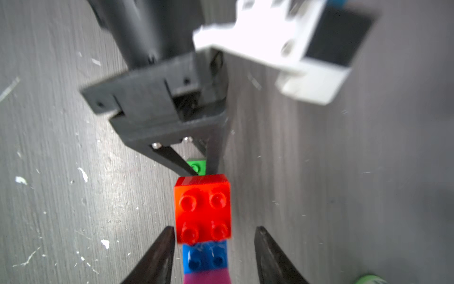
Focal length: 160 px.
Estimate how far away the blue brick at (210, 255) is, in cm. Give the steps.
True size ≈ 2.9 cm
Edges: (183, 259), (226, 254)
Size in pixels = √((226 - 183)² + (259 - 254)²) = 43 px
Depth = focal length × true size / size in pixels = 160 × 2.9 / 43 = 10.8 cm
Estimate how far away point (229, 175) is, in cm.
19.0
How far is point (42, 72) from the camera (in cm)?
16.5
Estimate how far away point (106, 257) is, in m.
0.178
